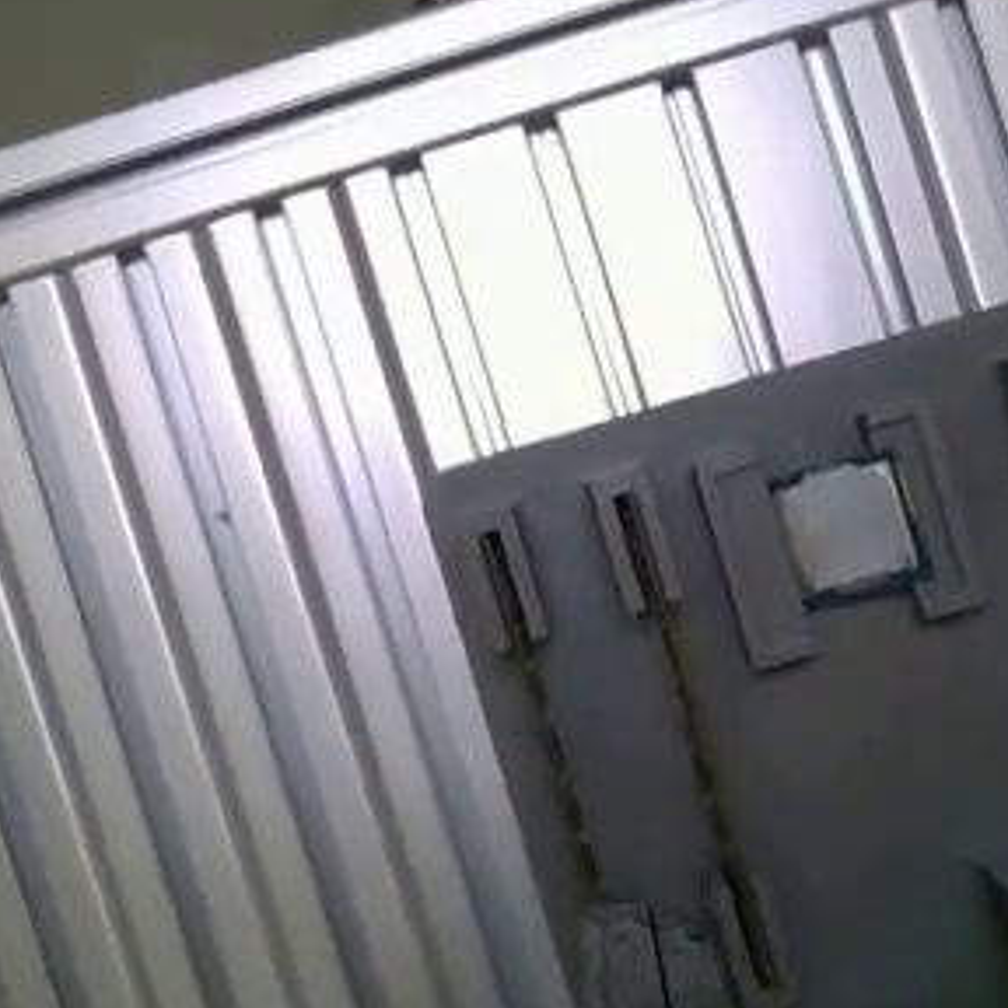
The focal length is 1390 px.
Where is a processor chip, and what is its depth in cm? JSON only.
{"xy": [845, 530], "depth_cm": 36.8}
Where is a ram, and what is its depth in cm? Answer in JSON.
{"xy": [712, 799], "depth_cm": 37.5}
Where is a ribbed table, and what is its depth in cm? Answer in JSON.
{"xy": [134, 719], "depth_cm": 38.5}
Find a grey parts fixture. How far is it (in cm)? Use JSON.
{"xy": [901, 789], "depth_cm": 37.7}
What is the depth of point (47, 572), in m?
0.385
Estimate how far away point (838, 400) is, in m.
0.375
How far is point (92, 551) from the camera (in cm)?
38.5
